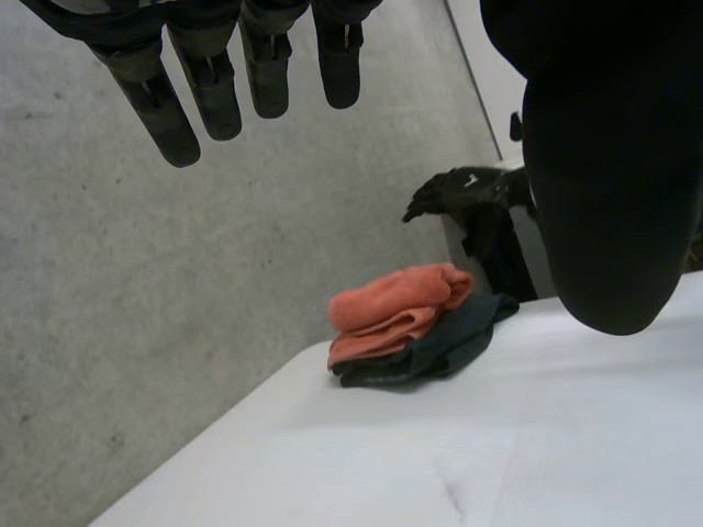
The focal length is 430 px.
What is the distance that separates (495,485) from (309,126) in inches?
40.34

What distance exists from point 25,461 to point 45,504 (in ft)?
0.202

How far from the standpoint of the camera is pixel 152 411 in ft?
2.221

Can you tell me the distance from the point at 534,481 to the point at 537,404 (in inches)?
4.11

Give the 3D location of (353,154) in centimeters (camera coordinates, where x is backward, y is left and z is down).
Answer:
(-131.9, -0.2, -34.6)

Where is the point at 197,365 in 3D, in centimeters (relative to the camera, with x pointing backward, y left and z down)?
(-75.8, 27.4, 17.3)

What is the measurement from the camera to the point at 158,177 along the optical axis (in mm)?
783

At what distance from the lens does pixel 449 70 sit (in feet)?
7.266

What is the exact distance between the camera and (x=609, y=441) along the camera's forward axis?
1.131 ft

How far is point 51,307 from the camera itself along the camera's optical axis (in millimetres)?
602

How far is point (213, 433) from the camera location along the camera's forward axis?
0.707 meters

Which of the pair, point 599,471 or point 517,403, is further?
point 517,403

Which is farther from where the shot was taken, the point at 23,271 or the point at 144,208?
the point at 144,208

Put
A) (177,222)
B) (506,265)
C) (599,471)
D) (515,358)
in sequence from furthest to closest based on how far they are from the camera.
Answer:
(506,265)
(177,222)
(515,358)
(599,471)

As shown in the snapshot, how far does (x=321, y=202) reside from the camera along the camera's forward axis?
1142 mm

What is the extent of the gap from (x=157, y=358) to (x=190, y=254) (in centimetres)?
19.9

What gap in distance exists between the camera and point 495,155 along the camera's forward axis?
8.393ft

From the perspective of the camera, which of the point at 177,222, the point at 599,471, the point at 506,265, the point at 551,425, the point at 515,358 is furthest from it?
the point at 506,265

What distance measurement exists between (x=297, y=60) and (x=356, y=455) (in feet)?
3.560

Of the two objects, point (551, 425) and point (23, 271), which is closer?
point (551, 425)

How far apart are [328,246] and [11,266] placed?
0.681 meters

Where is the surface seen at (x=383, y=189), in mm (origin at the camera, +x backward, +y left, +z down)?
(-1416, -102, -256)

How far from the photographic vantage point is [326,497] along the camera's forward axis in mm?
418
